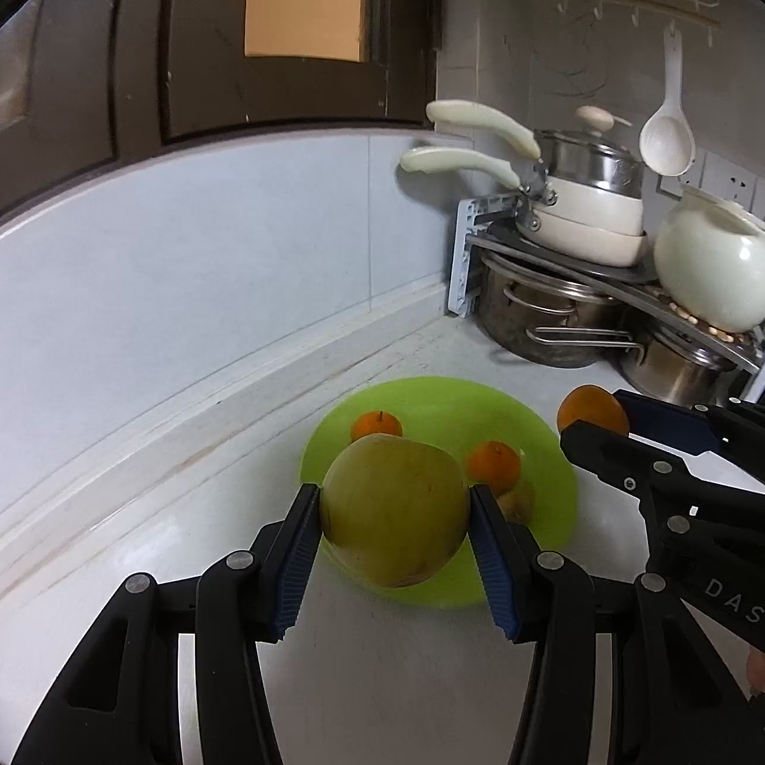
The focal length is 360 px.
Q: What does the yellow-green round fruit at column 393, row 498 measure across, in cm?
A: 4 cm
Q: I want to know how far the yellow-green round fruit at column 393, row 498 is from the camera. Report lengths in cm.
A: 9 cm
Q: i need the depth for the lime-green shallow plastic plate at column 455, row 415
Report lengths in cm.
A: 34 cm
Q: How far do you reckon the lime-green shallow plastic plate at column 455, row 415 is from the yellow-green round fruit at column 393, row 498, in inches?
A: 10 in
